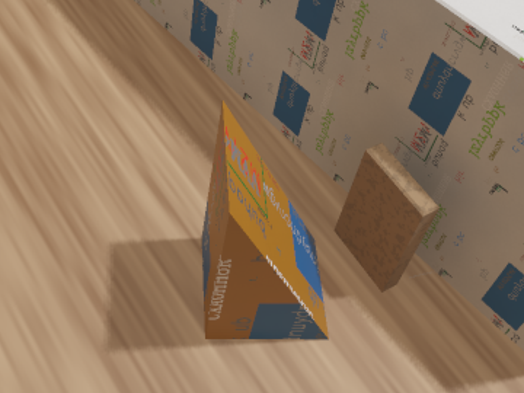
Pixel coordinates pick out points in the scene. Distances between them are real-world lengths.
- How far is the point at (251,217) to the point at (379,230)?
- 0.066 meters
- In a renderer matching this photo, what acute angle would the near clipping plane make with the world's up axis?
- 54 degrees
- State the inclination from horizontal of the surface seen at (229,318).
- 90 degrees
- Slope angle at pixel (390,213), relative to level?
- 90 degrees
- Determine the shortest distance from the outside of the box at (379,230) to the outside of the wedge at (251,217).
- 0.009 meters
